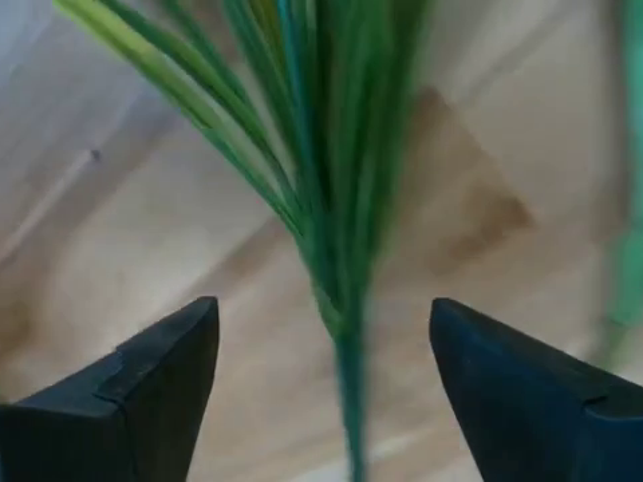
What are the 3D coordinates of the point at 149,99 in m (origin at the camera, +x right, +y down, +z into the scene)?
(-0.039, -0.032, 0.096)

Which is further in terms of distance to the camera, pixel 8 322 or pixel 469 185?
pixel 8 322

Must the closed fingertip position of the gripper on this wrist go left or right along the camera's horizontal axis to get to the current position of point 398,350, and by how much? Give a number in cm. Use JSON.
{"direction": "right", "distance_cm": 2.0}

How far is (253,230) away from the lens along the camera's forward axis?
113 millimetres

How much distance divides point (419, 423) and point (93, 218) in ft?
0.384

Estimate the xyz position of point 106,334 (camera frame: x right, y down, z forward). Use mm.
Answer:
(-66, 29, 129)

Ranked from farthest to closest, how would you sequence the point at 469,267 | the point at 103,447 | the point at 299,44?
the point at 469,267, the point at 299,44, the point at 103,447

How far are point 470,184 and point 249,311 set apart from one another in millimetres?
68

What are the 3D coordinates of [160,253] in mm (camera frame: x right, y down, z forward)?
(-44, 4, 116)

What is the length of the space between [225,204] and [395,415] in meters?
0.087

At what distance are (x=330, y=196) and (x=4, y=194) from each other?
87mm

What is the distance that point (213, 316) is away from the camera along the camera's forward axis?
0.097 metres

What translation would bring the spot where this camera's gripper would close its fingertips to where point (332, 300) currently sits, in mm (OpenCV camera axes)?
(1, -4, 6)

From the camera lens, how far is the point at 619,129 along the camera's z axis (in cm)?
10.0

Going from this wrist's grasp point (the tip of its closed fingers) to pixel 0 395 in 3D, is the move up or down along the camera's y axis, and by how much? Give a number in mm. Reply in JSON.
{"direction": "down", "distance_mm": 34}

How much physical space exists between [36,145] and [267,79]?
62mm

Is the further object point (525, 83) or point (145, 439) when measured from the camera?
point (525, 83)

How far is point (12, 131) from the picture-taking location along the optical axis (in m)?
0.102

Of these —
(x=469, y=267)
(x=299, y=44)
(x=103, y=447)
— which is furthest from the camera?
(x=469, y=267)

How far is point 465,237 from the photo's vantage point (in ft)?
0.369

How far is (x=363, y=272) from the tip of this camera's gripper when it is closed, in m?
0.015

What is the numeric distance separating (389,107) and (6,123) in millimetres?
92

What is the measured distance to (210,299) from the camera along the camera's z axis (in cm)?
9.9

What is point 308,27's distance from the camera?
0.284 feet

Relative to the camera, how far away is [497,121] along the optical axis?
0.100 metres

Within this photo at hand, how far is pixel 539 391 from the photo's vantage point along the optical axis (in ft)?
0.230
